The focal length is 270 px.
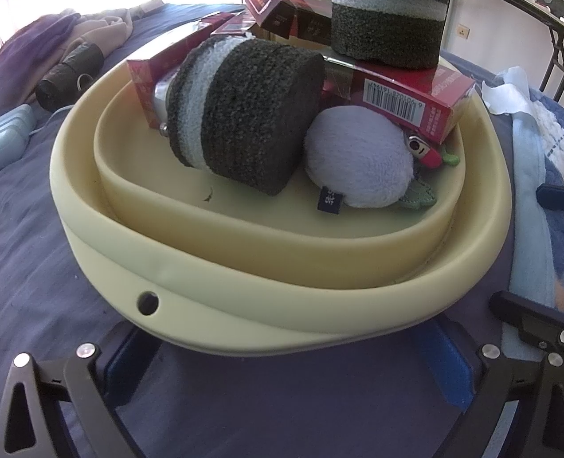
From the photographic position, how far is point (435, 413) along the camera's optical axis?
0.083 metres

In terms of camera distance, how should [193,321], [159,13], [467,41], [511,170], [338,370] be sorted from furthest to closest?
[467,41], [159,13], [511,170], [338,370], [193,321]

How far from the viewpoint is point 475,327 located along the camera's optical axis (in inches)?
3.90

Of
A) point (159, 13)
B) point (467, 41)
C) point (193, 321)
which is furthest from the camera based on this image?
point (467, 41)

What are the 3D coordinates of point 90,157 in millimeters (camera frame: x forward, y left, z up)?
(115, 101, 36)

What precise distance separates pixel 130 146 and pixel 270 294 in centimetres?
12.5

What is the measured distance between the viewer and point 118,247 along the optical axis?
0.082 m

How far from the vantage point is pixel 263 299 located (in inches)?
2.95

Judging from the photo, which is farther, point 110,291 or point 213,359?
point 213,359

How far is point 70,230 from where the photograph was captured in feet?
0.278

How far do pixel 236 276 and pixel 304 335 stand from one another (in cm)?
2.6

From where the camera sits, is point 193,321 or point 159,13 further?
point 159,13

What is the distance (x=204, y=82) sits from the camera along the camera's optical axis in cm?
8.9

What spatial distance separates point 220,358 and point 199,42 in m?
0.176

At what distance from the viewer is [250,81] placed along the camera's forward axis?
0.280 feet

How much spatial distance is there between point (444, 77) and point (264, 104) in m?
0.110

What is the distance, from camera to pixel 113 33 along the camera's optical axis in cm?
23.9

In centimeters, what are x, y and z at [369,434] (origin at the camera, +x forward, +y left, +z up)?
(8.2, -3.4, -8.3)

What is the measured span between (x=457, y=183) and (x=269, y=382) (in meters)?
0.118

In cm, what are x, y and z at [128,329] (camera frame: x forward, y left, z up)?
(8.3, 5.5, -3.7)

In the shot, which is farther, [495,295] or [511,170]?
[511,170]

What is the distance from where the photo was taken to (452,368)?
0.231ft

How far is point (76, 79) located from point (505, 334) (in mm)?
384
